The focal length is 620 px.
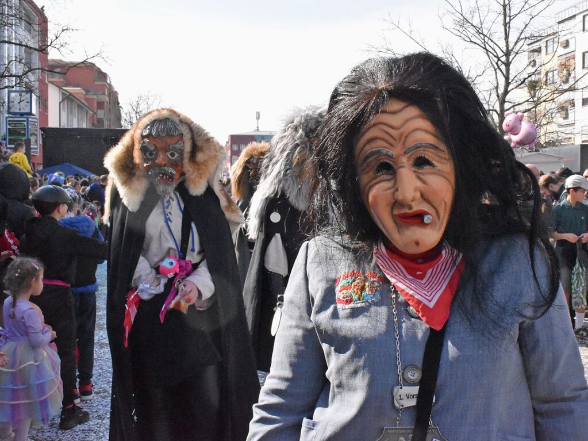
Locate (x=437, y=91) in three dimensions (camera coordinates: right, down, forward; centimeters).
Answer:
(34, -31, 149)

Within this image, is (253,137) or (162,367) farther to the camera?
(253,137)

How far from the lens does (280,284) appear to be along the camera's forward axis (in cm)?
419

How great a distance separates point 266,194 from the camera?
4254mm

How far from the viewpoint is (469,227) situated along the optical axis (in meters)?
1.51

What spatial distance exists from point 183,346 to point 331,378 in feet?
6.70

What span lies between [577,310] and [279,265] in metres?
4.51

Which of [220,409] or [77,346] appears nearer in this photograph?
[220,409]

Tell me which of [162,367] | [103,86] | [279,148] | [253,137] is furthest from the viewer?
[103,86]

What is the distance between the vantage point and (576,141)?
44.2 m

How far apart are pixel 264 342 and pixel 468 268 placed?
3.00 meters

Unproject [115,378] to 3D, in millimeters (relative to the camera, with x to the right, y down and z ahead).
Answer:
(-1020, 899, 3559)

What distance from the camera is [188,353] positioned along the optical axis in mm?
3389

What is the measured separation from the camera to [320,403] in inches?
60.6

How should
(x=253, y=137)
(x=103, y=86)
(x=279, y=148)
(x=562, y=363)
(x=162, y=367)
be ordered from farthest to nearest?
(x=103, y=86) → (x=253, y=137) → (x=279, y=148) → (x=162, y=367) → (x=562, y=363)

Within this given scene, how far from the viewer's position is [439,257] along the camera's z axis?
5.04 feet

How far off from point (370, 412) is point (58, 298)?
3749 mm

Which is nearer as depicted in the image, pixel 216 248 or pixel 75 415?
pixel 216 248

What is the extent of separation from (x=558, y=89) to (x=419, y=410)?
48.0ft

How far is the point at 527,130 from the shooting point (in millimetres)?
11305

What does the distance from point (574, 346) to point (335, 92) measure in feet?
2.82

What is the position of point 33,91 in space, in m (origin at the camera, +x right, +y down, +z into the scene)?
(-7.24, -3.59, 17.31)

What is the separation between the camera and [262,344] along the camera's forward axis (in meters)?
4.33
